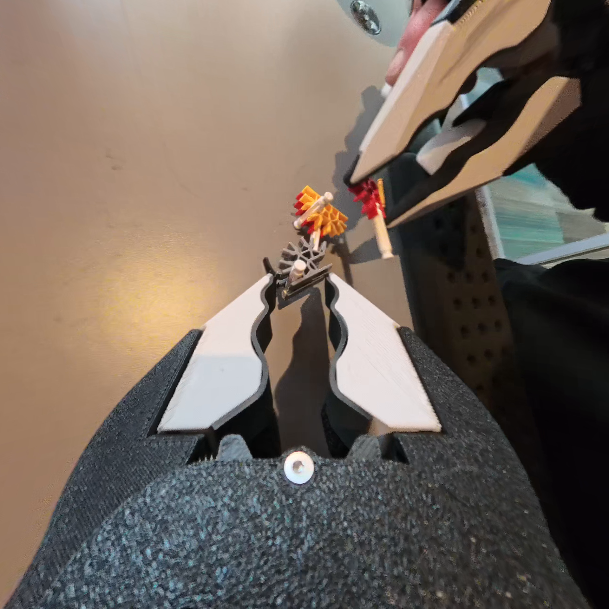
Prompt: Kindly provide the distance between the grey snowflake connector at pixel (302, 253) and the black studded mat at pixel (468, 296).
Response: It comes to 150 mm.

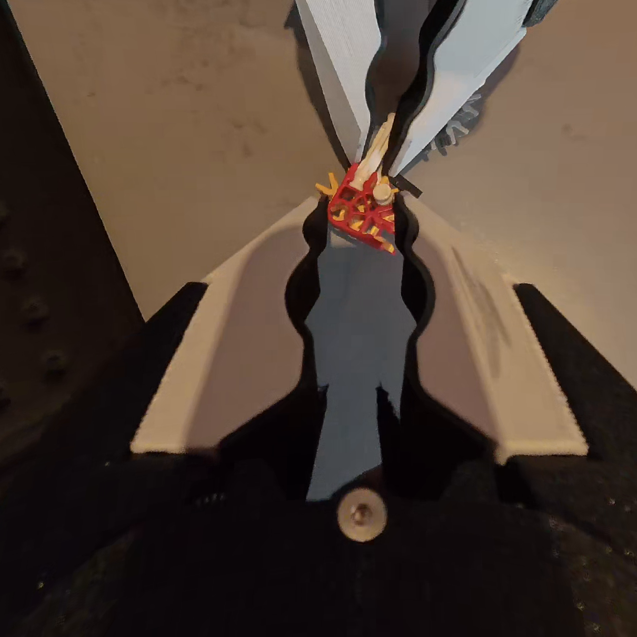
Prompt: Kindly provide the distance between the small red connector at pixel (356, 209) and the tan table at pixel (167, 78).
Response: It comes to 117 mm.

